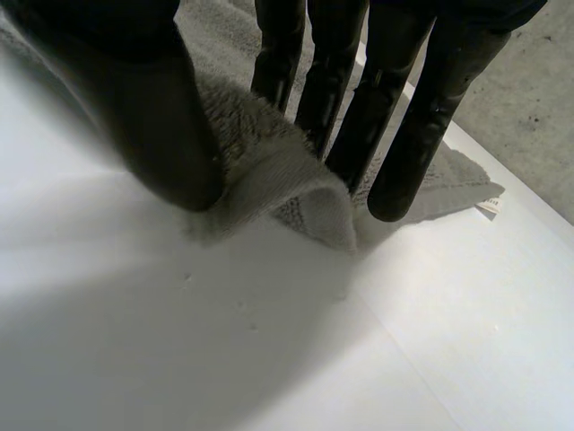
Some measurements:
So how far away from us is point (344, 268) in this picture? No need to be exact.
About 0.15 m

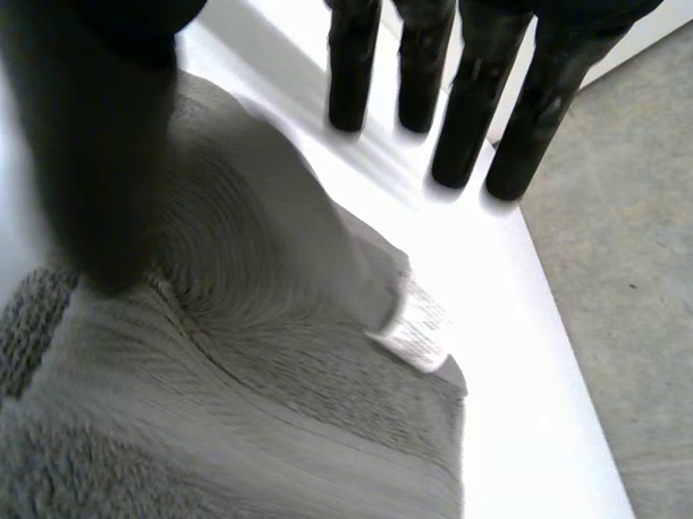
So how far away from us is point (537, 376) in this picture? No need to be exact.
About 0.47 m

